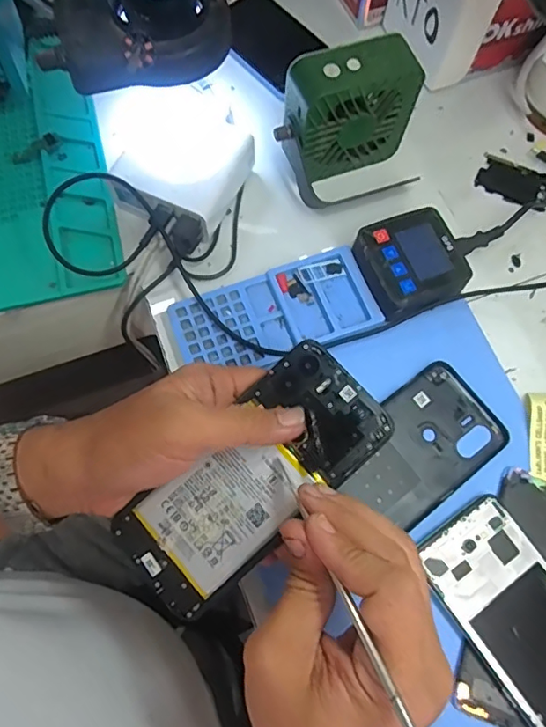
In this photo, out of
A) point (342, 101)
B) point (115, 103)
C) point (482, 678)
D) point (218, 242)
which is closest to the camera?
point (482, 678)

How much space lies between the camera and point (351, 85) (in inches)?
14.44

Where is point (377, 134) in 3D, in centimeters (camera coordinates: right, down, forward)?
(8.5, -18.6, 42.0)

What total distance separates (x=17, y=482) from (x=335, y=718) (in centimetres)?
19.4

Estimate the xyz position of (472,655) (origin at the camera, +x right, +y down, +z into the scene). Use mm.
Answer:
(124, 181, 321)

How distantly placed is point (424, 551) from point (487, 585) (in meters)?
0.043

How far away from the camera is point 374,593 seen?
21.0 centimetres

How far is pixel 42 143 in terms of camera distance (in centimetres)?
43.4

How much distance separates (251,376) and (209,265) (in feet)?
0.472

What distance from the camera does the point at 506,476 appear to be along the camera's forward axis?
36.0 centimetres

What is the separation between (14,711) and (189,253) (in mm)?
305

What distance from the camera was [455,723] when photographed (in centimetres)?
30.9

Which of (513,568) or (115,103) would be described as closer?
(513,568)

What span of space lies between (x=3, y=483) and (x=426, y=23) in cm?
48.9

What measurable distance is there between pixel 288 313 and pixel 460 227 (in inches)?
6.90

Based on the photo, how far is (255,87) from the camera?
480 millimetres

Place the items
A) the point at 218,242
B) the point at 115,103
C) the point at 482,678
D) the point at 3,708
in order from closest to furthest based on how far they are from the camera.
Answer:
the point at 3,708 → the point at 482,678 → the point at 218,242 → the point at 115,103

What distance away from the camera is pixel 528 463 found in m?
0.367

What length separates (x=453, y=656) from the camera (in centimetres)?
31.9

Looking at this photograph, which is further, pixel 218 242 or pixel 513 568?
pixel 218 242

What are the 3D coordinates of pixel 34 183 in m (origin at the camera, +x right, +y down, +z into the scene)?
(-0.196, -0.148, 0.427)

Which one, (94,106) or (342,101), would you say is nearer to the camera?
(342,101)

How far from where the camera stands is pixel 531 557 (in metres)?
0.334
